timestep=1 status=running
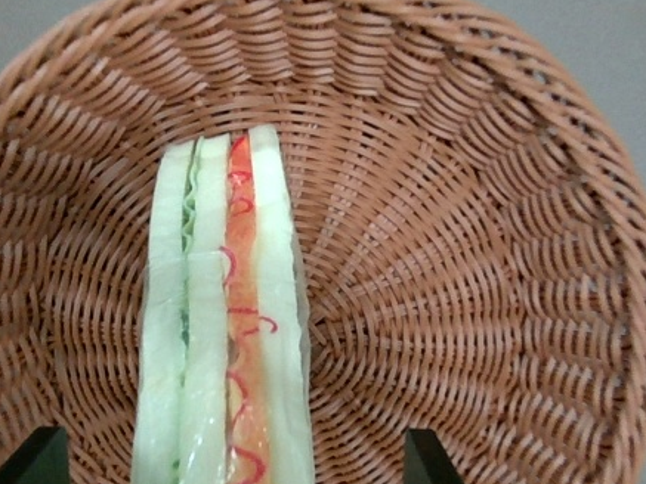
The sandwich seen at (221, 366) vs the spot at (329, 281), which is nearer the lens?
the sandwich seen at (221, 366)

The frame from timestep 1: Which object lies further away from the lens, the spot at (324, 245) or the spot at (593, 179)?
The farther one is the spot at (324, 245).

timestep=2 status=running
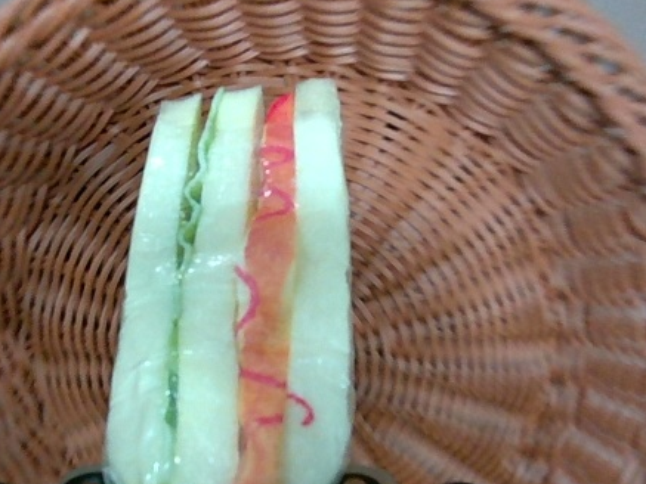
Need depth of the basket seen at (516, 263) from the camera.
The basket seen at (516, 263) sits about 22.1 cm away.

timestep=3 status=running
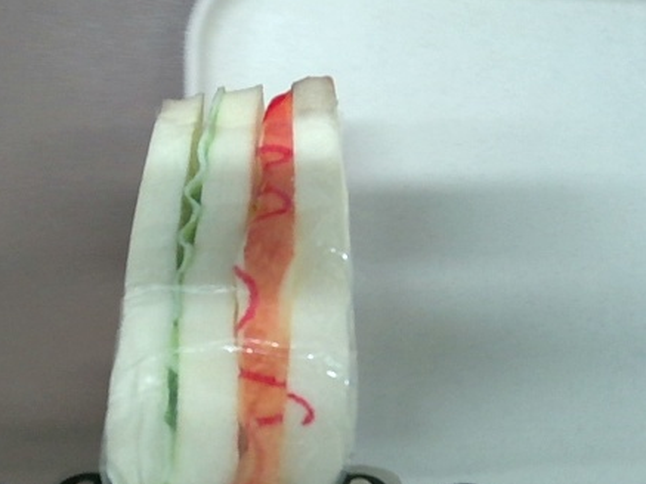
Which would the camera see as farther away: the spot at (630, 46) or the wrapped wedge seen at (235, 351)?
That's the spot at (630, 46).

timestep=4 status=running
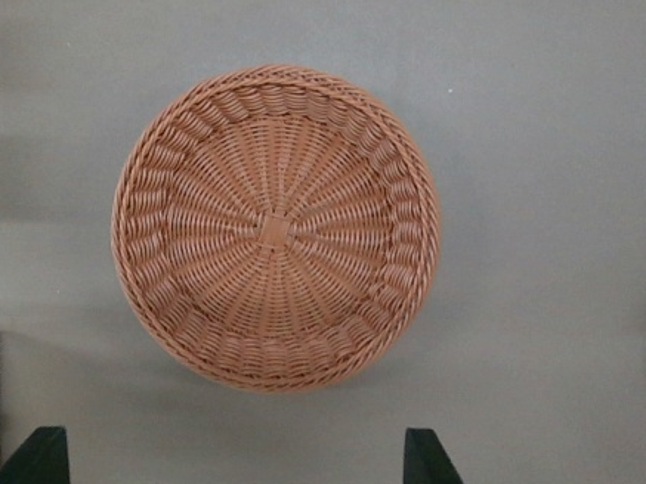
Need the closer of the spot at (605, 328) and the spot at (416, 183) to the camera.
It looks like the spot at (416, 183) is nearer.

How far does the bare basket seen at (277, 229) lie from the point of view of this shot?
Maybe 54.9 cm.

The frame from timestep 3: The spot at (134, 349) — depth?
About 12.3 cm.

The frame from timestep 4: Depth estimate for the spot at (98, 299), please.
Depth: 56.5 cm.

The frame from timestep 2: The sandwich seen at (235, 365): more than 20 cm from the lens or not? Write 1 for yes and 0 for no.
0

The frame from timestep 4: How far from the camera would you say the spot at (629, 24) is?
Estimated at 55.5 cm.

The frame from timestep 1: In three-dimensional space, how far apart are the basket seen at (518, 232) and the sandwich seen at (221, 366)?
Roughly 14.9 cm.

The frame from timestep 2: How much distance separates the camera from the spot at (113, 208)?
Maybe 21.8 cm.

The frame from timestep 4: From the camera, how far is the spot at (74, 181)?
It's 55.0 cm away.

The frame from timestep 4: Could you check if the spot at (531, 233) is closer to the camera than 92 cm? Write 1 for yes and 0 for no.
1

